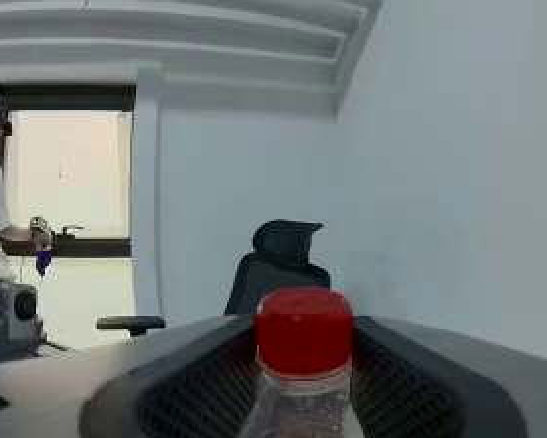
Query: The spot at pixel (168,259) closer than 3 m to the lens?
Result: Yes
Query: The spot at pixel (330,66) closer than 0.64 m to the lens?
Result: No
Query: The spot at pixel (413,194) closer than 0.8 m to the lens?
Result: No
Query: The spot at pixel (413,283) closer than 0.8 m to the lens?
Result: No
Query: The spot at pixel (362,54) closer than 3.1 m to the lens?
Result: Yes
